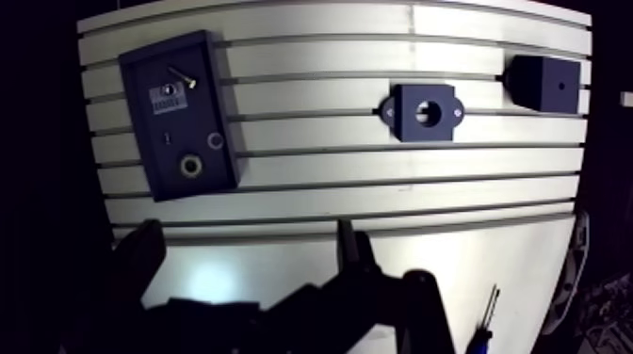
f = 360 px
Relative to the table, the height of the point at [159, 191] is 0.7in.
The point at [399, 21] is 0.0in above the table.
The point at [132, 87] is 0.7in above the table.
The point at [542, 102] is 2.7in above the table.
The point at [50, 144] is 3.7in above the table.
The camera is 18.5in above the table.
